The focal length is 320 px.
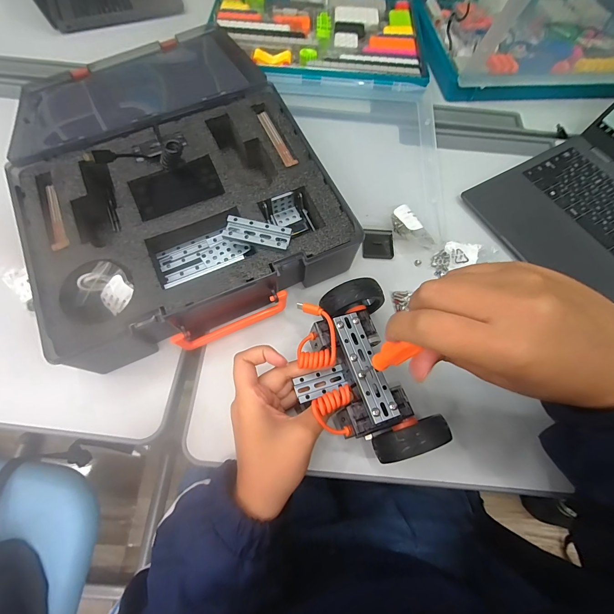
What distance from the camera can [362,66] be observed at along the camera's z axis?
49.1 centimetres

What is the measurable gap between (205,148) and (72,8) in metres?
0.514

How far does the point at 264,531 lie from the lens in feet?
0.788

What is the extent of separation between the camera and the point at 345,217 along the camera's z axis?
32.5cm

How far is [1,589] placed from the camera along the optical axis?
431mm

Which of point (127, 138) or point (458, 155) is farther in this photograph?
point (458, 155)

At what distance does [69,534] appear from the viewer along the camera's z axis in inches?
19.50

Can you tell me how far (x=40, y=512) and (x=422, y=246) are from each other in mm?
682

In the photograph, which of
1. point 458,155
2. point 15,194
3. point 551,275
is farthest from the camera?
point 458,155

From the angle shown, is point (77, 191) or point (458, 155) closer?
point (77, 191)

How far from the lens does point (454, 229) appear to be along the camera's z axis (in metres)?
0.411

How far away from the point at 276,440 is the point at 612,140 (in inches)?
23.43

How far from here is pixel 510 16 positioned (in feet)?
1.252

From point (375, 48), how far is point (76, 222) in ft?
1.711

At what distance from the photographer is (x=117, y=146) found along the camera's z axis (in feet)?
1.129

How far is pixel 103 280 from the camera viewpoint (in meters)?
0.321

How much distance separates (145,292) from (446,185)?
39.2cm

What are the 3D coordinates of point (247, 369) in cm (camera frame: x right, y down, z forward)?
(-5.0, 5.2, 26.6)

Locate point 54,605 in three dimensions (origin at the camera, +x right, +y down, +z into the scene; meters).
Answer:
(-0.360, 0.425, 0.455)

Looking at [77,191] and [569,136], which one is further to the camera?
[569,136]

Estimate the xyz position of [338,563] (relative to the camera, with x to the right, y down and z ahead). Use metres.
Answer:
(0.036, 0.295, 0.368)

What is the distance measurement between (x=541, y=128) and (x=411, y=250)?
1.080 feet

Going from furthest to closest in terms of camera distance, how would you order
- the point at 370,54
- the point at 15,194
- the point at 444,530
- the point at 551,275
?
the point at 370,54 → the point at 444,530 → the point at 15,194 → the point at 551,275
